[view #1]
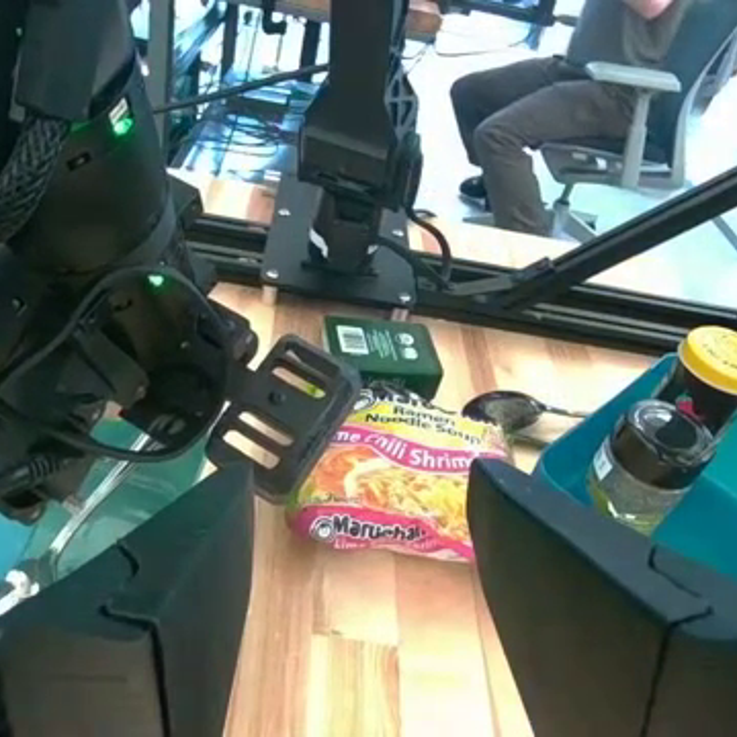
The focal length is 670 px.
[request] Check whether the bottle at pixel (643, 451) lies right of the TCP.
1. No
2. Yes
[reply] 2
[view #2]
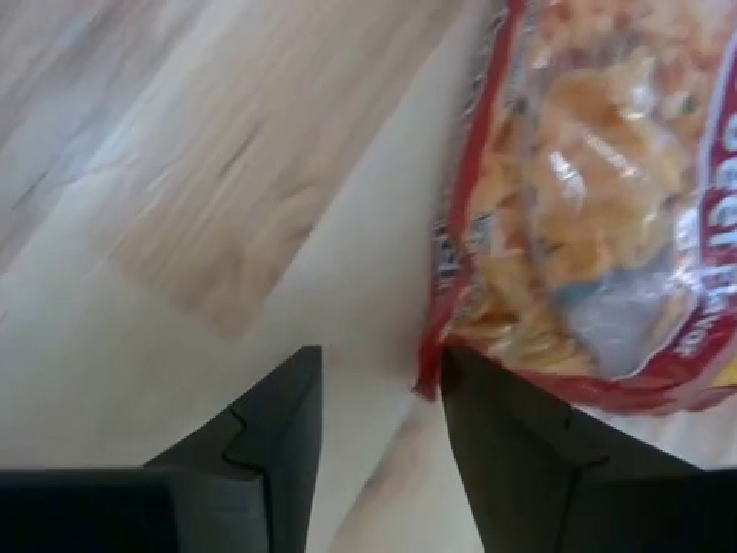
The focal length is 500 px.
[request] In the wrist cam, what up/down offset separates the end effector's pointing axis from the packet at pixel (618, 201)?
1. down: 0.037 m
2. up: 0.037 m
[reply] 2
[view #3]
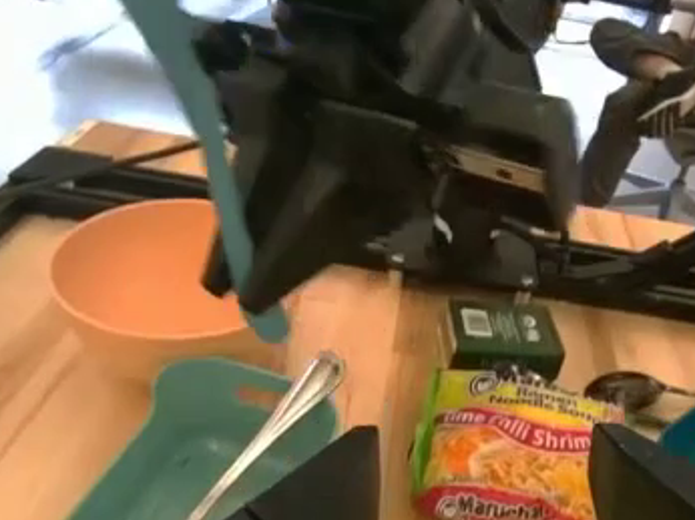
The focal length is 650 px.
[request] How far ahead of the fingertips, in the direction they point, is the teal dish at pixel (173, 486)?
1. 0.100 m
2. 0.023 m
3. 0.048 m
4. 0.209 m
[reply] 4
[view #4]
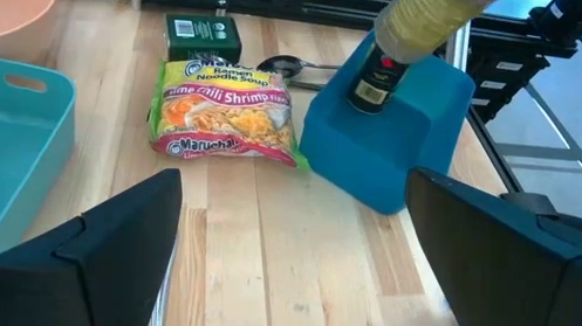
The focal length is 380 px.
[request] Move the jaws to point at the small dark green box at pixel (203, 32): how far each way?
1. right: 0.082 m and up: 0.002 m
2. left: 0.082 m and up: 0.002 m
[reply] 2
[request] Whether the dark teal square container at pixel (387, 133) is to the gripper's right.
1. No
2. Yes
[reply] 2
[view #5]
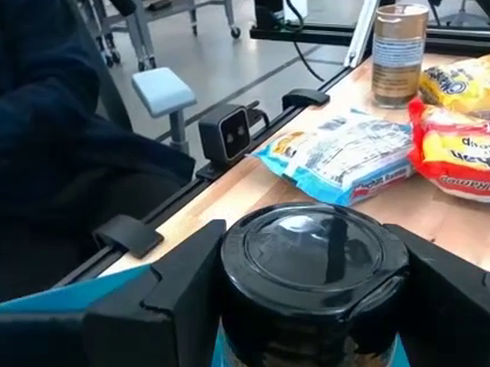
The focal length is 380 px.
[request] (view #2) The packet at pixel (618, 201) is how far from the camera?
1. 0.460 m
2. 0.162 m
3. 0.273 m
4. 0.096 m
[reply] 4
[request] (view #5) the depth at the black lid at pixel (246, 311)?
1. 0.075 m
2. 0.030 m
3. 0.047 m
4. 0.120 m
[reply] 1
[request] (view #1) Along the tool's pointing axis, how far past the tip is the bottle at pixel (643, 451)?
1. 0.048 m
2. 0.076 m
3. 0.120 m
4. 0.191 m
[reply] 4
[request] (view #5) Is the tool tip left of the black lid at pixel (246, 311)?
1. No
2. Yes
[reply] 1
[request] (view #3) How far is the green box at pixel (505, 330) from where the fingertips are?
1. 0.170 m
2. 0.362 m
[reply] 2
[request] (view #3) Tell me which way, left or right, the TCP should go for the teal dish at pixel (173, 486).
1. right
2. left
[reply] 2
